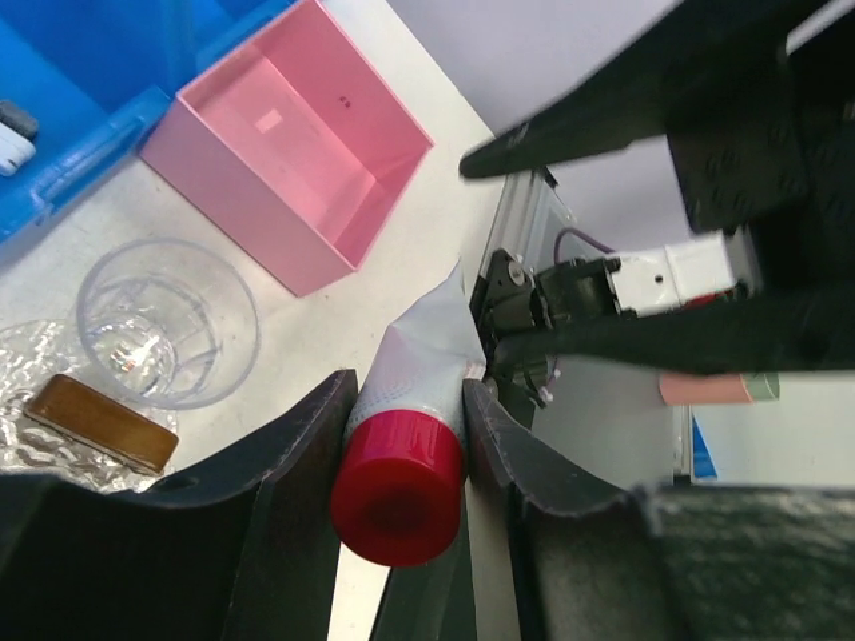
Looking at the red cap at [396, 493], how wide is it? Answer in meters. ~0.024 m
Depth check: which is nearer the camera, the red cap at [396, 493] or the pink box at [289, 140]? The red cap
